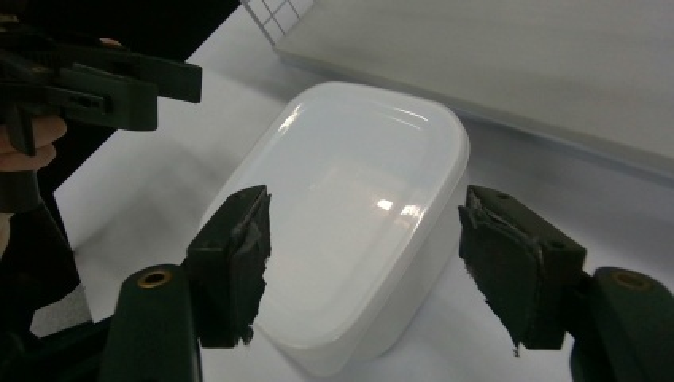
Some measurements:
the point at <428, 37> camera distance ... 255 mm
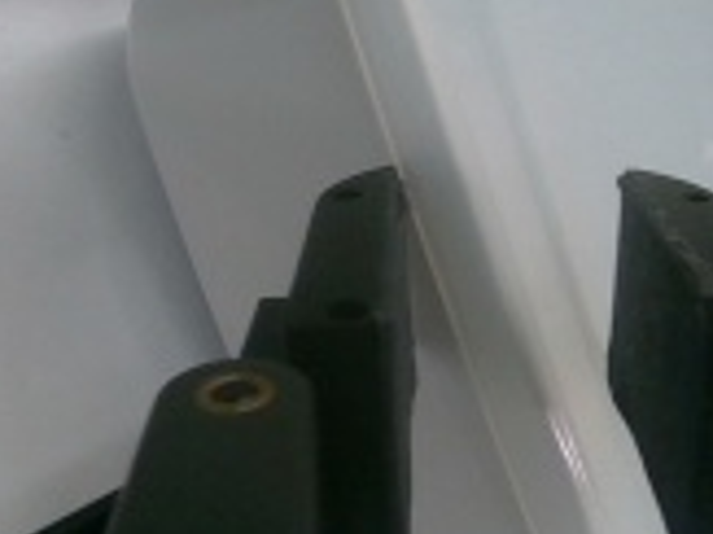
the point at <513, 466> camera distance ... 112 mm
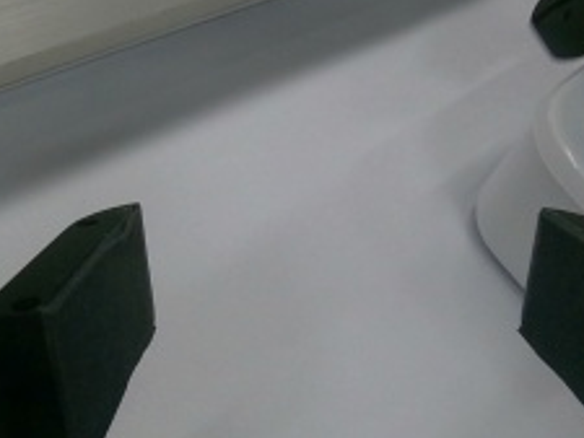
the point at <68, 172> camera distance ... 206 mm
